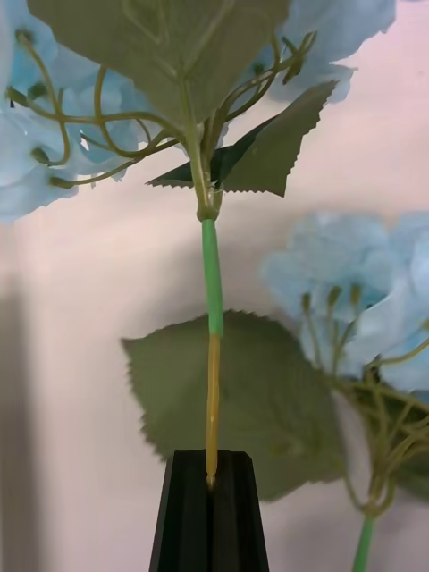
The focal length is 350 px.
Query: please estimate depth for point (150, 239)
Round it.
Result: 0.23 m
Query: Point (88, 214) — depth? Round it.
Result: 0.25 m
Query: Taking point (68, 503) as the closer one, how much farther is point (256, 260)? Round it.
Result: 0.04 m
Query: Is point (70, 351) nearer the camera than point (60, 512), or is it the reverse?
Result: point (60, 512)
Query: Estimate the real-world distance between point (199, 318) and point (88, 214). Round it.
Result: 0.12 m
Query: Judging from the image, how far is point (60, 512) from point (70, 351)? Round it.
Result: 0.08 m
